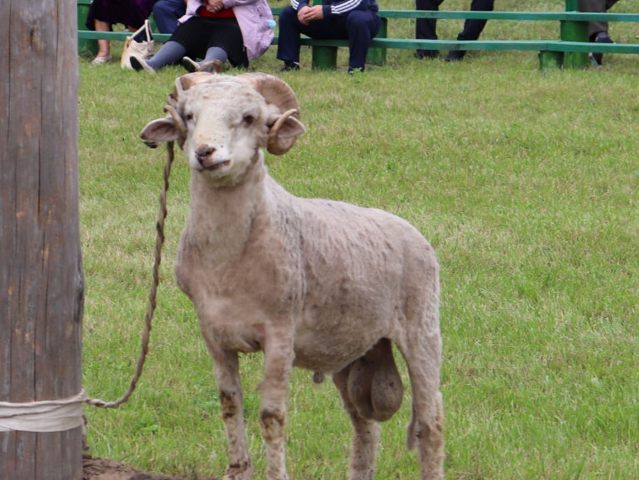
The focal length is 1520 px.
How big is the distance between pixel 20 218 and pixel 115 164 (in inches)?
228

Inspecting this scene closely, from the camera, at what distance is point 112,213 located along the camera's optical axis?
28.4 feet

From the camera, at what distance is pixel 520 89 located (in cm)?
1231

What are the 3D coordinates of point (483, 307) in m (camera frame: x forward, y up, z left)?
(7.19, -0.31, -0.76)

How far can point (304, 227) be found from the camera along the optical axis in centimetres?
422

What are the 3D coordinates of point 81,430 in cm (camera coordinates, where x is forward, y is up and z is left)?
(423, -53, 66)

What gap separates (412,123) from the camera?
11.0 metres

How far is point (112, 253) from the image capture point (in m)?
7.96

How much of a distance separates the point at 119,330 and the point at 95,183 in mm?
2735

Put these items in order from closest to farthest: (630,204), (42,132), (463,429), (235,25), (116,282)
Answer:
(42,132), (463,429), (116,282), (630,204), (235,25)

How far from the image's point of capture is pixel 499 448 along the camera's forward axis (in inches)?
217

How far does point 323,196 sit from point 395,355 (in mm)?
3815

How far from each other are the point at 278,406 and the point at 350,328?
31 centimetres

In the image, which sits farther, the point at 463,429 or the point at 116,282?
the point at 116,282

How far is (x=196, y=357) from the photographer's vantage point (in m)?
6.56

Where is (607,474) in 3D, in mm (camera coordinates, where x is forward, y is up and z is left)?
(5296, -800, -983)

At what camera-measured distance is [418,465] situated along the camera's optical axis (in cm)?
540

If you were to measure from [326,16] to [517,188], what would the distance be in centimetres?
427

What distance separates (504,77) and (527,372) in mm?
6751

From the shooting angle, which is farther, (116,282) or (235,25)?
(235,25)

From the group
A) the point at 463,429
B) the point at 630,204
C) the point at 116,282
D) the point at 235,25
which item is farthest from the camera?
the point at 235,25

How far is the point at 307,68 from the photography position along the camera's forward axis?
1367 cm

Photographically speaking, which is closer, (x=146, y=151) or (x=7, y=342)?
(x=7, y=342)
